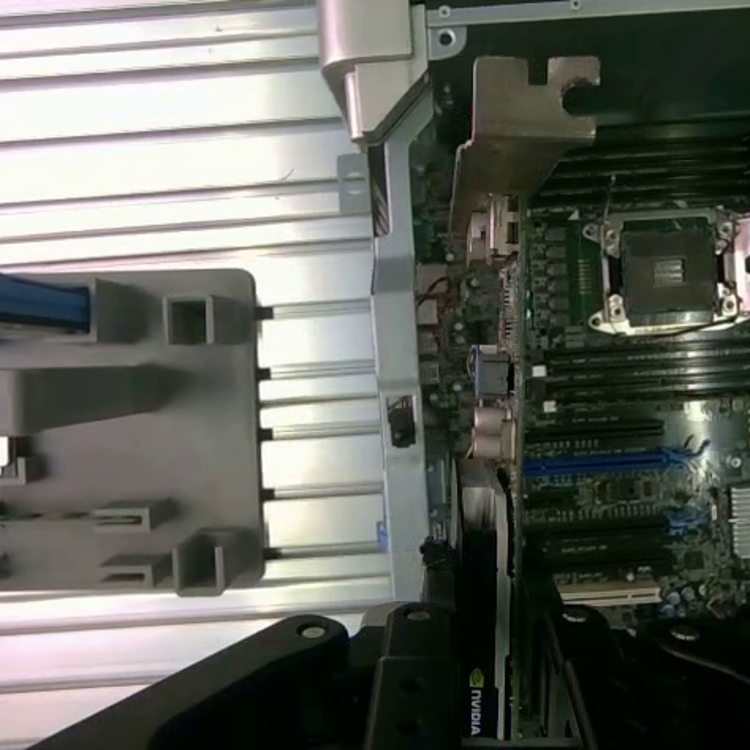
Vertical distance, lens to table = 41 cm
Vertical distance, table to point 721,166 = 2 cm
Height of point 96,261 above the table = 0 cm
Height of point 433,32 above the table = 17 cm
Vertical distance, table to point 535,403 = 2 cm
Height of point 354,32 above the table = 17 cm
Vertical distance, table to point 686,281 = 2 cm
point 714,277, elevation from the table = 2 cm
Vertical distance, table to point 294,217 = 0 cm
